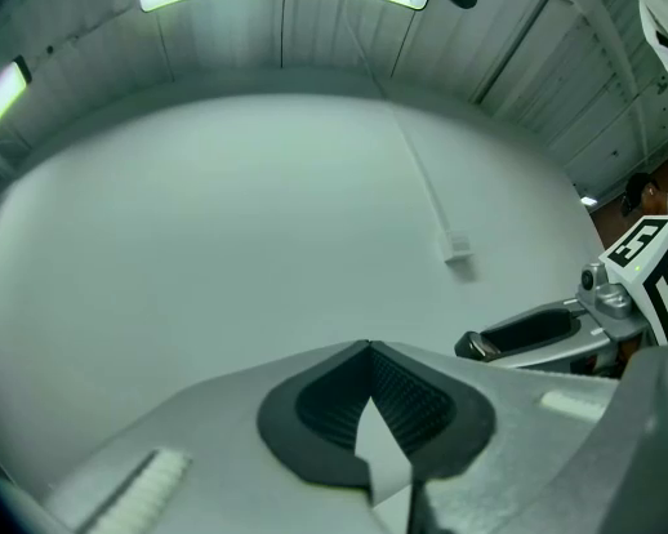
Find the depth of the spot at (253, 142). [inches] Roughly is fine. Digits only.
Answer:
23
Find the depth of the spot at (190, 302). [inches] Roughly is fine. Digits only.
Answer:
17
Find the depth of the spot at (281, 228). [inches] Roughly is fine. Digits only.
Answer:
20
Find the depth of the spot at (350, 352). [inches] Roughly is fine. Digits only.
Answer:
4
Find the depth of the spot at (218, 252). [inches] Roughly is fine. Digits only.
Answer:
18
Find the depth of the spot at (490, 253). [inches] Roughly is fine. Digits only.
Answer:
21
